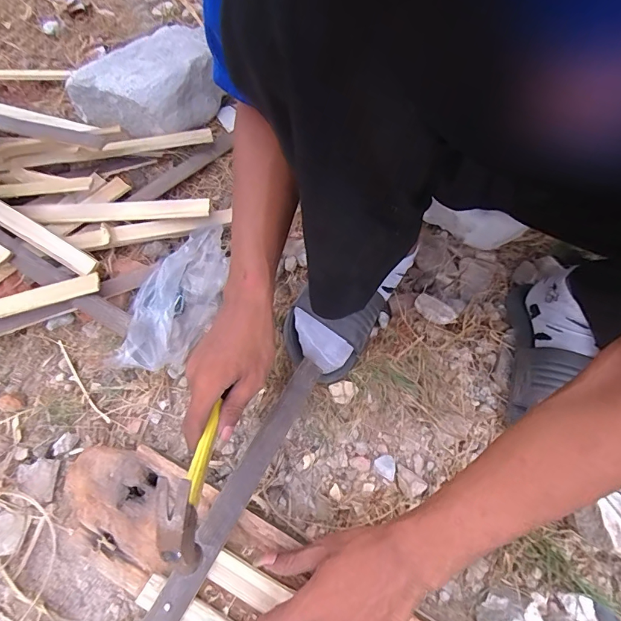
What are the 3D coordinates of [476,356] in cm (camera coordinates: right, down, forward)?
(21.7, 6.0, 54.3)

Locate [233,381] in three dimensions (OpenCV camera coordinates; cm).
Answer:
(-6.8, 6.2, 36.5)

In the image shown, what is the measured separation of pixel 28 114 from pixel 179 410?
0.48 metres

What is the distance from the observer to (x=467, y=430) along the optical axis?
1.639ft

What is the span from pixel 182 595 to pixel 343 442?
21.4 centimetres

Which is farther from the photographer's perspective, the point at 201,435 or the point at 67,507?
the point at 67,507

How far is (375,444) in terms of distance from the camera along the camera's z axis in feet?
1.59

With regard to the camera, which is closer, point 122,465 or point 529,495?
point 529,495

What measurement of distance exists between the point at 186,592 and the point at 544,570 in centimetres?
34.8

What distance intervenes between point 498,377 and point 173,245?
0.47 meters

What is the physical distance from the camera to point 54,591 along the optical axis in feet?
1.37

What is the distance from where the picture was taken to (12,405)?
48.3 centimetres

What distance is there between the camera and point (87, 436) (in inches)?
18.72

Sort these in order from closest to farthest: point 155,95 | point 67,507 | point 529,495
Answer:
point 529,495
point 67,507
point 155,95

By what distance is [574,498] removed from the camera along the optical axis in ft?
0.88

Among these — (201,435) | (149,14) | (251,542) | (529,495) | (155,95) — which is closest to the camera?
(529,495)

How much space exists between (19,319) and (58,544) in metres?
0.26

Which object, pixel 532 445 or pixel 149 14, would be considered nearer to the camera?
pixel 532 445

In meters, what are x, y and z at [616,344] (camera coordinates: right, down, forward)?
(0.205, 0.023, 0.278)

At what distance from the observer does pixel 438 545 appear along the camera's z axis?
1.006ft

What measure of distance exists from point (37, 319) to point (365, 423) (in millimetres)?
420

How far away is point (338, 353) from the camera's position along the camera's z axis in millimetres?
493

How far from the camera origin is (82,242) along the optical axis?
1.805 feet
